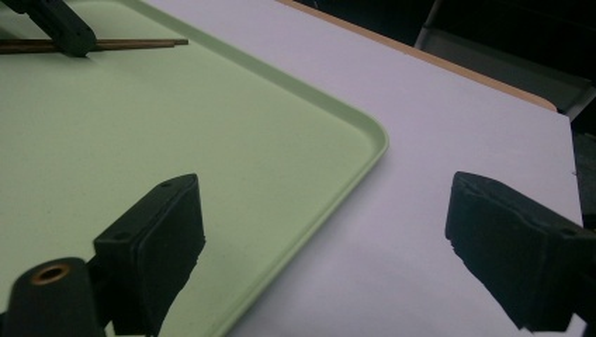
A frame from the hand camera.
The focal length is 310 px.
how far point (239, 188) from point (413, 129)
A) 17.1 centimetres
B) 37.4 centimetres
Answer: A) 17.1 centimetres
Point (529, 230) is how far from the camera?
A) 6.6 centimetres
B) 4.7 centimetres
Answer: A) 6.6 centimetres
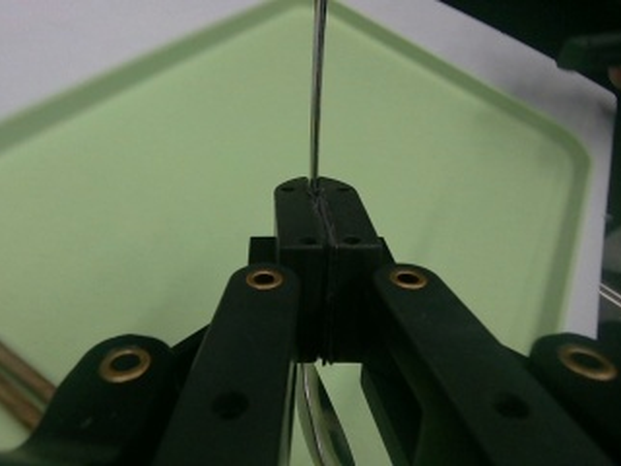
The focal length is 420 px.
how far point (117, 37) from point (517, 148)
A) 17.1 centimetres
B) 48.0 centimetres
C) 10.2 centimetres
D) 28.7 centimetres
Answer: D) 28.7 centimetres
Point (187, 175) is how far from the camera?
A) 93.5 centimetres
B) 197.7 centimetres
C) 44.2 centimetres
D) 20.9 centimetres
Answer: D) 20.9 centimetres
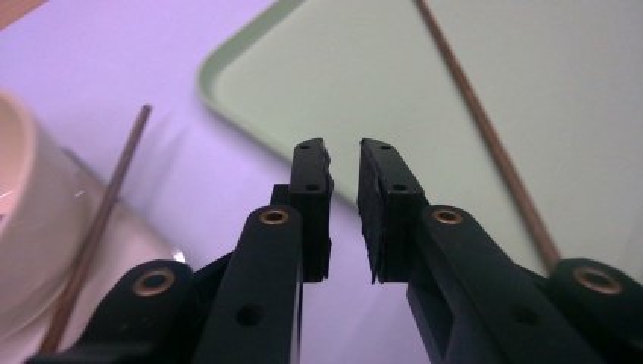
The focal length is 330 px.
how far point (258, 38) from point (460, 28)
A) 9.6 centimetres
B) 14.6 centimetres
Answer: B) 14.6 centimetres
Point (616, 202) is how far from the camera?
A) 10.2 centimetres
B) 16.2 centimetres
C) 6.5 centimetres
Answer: B) 16.2 centimetres
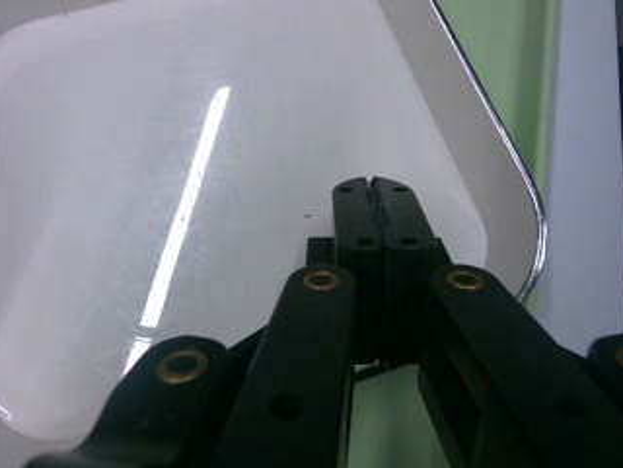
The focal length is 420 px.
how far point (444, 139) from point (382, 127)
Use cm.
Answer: 2.0 centimetres.
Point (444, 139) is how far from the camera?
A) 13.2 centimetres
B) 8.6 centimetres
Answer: A) 13.2 centimetres
